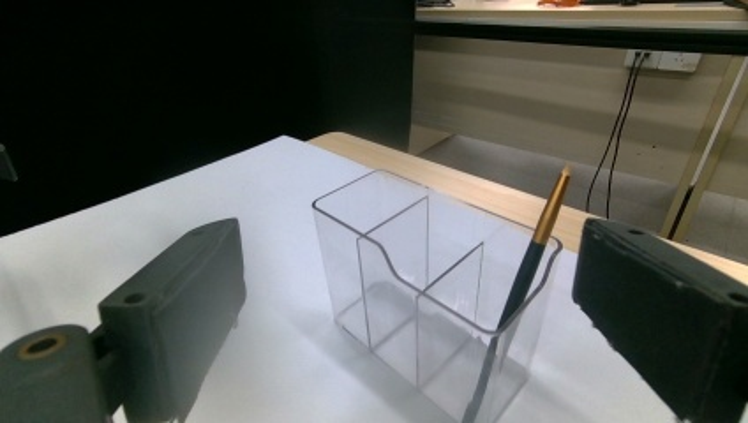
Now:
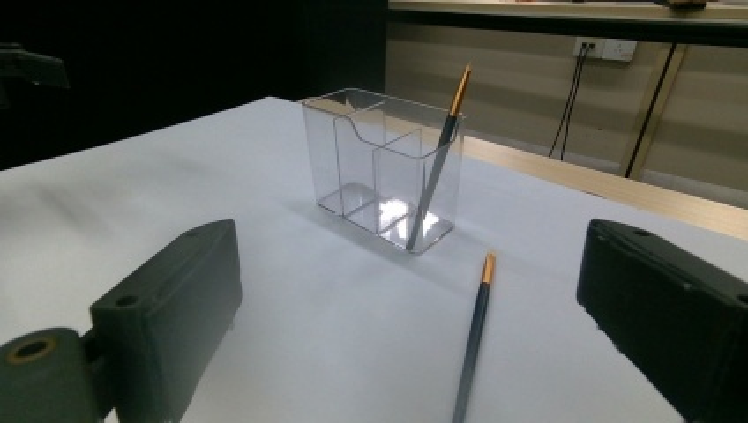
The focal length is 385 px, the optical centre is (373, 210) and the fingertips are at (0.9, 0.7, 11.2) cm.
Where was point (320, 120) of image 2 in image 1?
[335, 234]
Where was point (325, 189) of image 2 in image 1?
[344, 293]
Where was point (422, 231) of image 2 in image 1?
[486, 397]
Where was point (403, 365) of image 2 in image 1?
out of view
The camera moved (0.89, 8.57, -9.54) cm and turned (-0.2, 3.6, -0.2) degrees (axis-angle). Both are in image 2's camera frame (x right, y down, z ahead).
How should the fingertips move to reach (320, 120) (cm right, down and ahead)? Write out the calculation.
Same point in image 1: (335, 234)
Lens distortion: small
Without the rotation = (335, 234) rotated by (0.2, -3.6, 0.2) degrees = (310, 233)
Parallax in y = 233 - 120 = 113 px
Pixels from centre = 233 - 210 = 23 px
Depth = (focal length * move down - pixels from centre * move ahead) / parallax = (385 * 8.57 - 23 * (-9.54)) / 113 = (3299.45 - (-219.42)) / 113 = 3518.87 / 113 = 31.1 cm
Right of the camera = (x - centre x) * depth / focal length = (320 - 373) * 31.1 / 385 = -4.3 cm
Down from the camera = (y - centre y) * depth / focal length = (120 - 210) * 31.1 / 385 = -7.3 cm
Offset = (right, down, depth) - fingertips = (-4.3, -7.3, 31.1) - (0.9, 0.7, 11.2) = (-5.2, -8.0, 19.9) cm
Is that point where the fingertips would close? no
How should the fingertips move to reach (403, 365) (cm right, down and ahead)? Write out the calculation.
Same point in image 1: out of view, so can't triangulate
Estimated depth ~ 22.1 cm
Right of the camera = (x - centre x) * depth / focal length = (403 - 373) * 22.1 / 385 = 1.7 cm
Down from the camera = (y - centre y) * depth / focal length = (365 - 210) * 22.1 / 385 = 8.9 cm
Offset = (right, down, depth) - fingertips = (1.7, 8.9, 22.1) - (0.9, 0.7, 11.2) = (0.8, 8.2, 10.9) cm
Is that point where the fingertips would close? no
